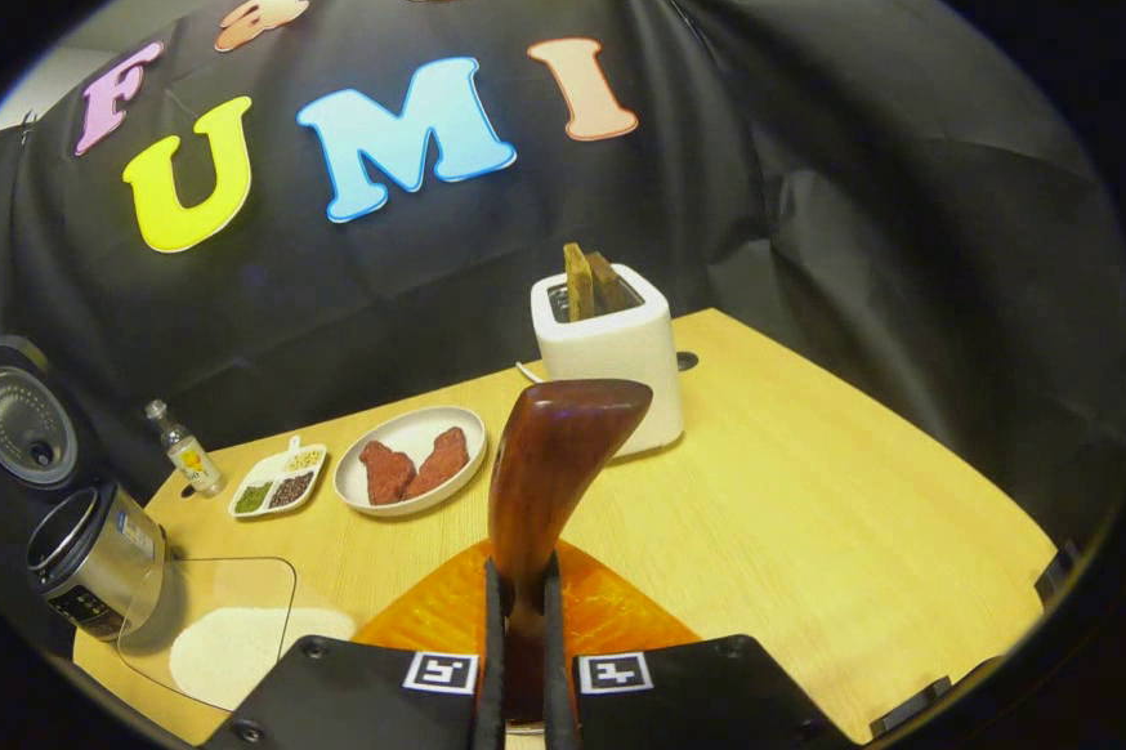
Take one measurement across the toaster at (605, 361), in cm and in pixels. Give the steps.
True size ≈ 11.0 cm
Edges: (547, 375), (674, 346)
Size in the image = sqrt((674 - 547)^2 + (375 - 346)^2) = 130 px
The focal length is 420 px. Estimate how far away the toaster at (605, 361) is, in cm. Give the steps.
Distance = focal length * true size / size in the image = 420 * 11.0 / 130 = 35.5 cm
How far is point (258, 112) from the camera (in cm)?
55.3
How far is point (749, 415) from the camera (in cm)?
38.4
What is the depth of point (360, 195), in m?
0.676
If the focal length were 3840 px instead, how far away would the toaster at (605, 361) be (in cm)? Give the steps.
Distance = focal length * true size / size in the image = 3840 * 11.0 / 130 = 324.9 cm
